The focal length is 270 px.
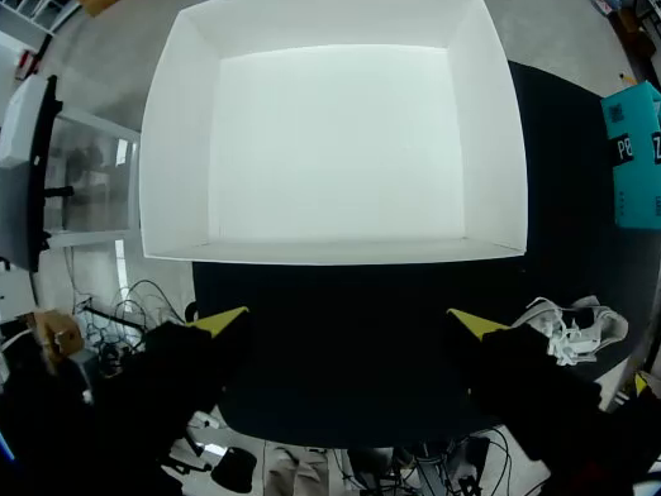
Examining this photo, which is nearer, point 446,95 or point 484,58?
point 484,58

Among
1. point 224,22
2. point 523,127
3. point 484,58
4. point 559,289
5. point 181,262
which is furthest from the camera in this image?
point 181,262

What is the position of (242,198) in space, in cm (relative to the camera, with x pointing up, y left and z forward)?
(6.8, 12.3, 35.4)

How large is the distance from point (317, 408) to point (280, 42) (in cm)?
58.1

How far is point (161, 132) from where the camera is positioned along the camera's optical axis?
9.40 inches

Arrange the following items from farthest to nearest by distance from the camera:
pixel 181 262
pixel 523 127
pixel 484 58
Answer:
pixel 181 262
pixel 523 127
pixel 484 58

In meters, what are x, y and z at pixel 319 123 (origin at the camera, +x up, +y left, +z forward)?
(0.168, 0.016, 0.333)

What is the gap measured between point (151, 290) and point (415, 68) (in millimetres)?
1557

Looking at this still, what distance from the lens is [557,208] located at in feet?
1.062

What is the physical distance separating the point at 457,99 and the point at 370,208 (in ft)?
0.682

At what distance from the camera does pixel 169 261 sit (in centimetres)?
121.4

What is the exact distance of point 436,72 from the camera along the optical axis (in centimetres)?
31.0

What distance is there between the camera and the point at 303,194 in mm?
347

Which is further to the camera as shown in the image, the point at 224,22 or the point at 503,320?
the point at 503,320

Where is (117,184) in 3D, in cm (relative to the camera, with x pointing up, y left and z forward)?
(33.3, 127.0, 117.0)

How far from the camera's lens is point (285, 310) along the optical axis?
0.371 meters

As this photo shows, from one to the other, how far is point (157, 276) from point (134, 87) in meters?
1.252

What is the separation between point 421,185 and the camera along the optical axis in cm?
33.5

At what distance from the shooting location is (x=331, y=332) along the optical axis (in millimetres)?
370

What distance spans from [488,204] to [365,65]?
258 millimetres

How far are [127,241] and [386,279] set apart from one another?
1419 mm

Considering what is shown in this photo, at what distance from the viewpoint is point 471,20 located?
0.205 meters
